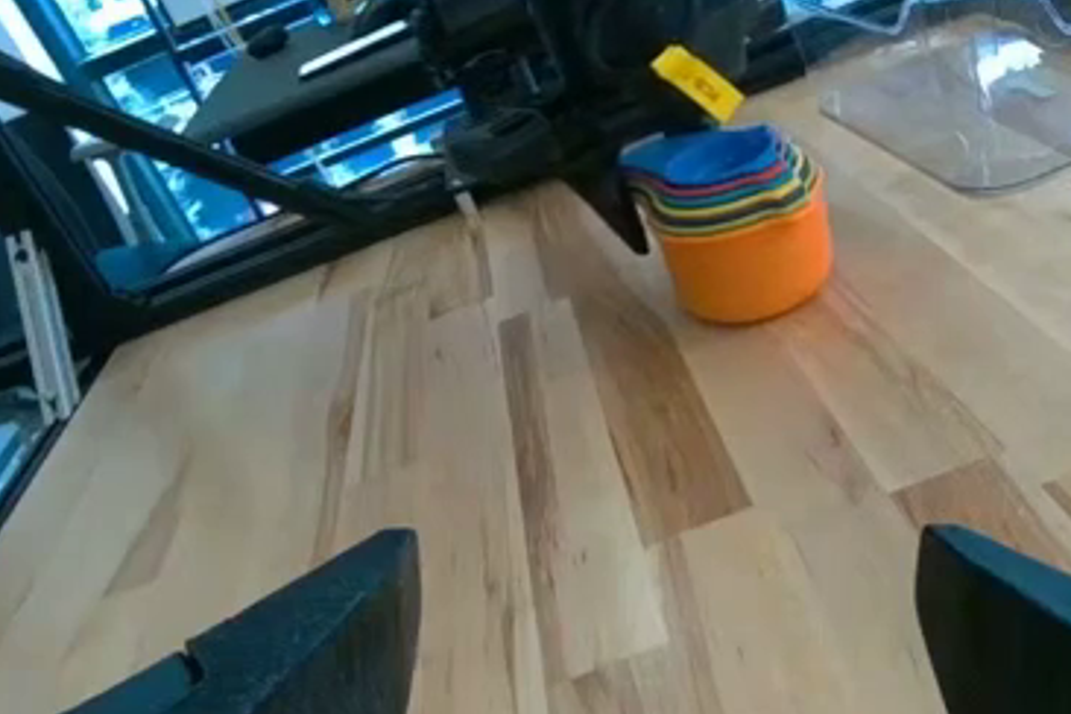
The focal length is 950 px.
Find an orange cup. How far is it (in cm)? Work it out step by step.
Pixel: (750, 273)
Endpoints: (677, 288), (829, 235)
Size in the image = √((829 - 677)² + (288 - 235)²) = 161 px
Actual size ≈ 7.5 cm
Distance = focal length · actual size / size in the image = 950 · 7.5 / 161 = 44.3 cm
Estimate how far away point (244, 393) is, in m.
0.597
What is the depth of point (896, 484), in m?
0.336
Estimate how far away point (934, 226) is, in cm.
47.2
